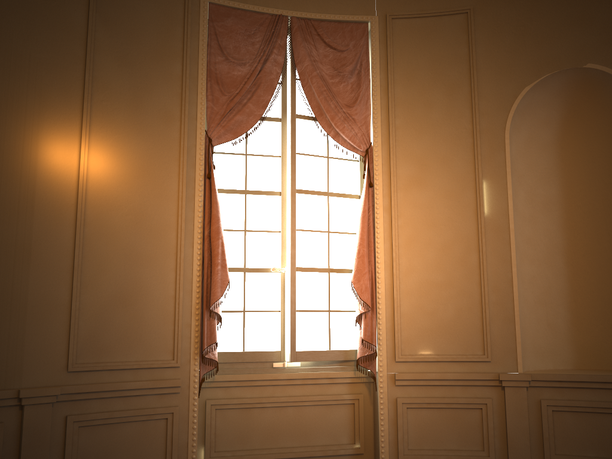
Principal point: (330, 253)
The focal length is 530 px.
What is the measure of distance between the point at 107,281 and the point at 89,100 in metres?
1.21

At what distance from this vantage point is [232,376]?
3948 millimetres

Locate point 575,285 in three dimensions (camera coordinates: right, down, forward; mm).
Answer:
(1936, 248, 4193)

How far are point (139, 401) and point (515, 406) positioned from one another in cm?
259

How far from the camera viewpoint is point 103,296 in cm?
345

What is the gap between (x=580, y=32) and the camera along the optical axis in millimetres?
3985

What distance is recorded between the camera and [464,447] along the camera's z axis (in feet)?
12.6

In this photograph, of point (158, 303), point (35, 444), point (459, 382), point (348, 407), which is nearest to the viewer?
point (35, 444)

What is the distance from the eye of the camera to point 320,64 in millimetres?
4298

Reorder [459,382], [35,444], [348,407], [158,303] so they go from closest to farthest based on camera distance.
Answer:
[35,444] → [158,303] → [459,382] → [348,407]

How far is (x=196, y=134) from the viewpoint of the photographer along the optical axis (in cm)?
391

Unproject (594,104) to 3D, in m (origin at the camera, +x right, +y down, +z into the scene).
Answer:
(2.08, -1.17, 4.17)

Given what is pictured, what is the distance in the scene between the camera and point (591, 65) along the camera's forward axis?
3.92 m

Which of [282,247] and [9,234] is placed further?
[282,247]

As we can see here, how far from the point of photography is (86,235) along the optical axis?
344cm

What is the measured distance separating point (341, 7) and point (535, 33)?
61.1 inches

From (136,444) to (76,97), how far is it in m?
2.31

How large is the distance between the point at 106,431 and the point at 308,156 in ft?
8.06

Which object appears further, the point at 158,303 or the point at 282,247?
the point at 282,247

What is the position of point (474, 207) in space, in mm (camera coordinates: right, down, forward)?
(1104, -356, 4072)

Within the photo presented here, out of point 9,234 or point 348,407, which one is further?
point 348,407

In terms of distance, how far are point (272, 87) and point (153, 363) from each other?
2.25 meters

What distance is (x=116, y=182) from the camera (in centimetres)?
359
